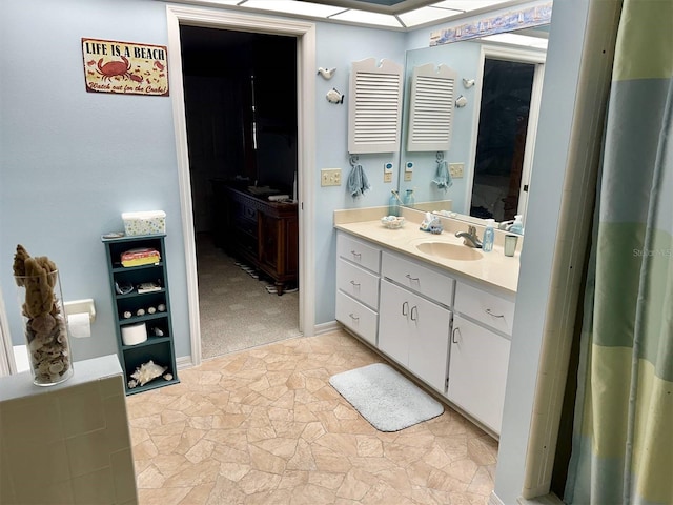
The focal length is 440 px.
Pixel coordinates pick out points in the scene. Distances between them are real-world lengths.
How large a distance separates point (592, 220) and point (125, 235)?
7.51 feet

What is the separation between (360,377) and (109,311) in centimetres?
157

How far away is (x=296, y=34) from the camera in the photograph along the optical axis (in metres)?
2.79

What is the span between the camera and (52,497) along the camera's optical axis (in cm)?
108

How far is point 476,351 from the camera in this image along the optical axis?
2.18 m

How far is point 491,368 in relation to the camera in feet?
6.93

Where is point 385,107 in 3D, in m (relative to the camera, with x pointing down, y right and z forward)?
(-1.05, 0.36, 3.20)

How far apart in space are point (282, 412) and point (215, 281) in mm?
2280

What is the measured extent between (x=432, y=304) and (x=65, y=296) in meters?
2.07

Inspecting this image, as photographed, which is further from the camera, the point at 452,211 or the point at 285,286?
the point at 285,286

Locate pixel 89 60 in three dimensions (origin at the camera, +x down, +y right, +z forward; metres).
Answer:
(-0.99, -1.27, 2.27)

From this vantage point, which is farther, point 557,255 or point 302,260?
point 302,260

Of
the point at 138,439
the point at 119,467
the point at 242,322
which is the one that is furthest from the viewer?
the point at 242,322

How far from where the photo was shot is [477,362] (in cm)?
218

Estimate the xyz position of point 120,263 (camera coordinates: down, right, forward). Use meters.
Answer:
(0.06, -1.26, 2.57)

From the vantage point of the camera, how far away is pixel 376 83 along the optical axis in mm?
3109

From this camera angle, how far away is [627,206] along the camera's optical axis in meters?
1.02

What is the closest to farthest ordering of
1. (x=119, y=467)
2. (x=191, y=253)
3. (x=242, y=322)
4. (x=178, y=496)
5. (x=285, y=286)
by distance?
(x=119, y=467), (x=178, y=496), (x=191, y=253), (x=242, y=322), (x=285, y=286)

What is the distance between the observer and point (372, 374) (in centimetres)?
285

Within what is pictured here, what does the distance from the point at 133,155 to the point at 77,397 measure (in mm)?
1763

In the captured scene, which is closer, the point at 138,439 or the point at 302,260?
the point at 138,439

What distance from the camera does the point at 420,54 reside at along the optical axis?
3113mm

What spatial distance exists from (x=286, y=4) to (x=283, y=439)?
96.3 inches
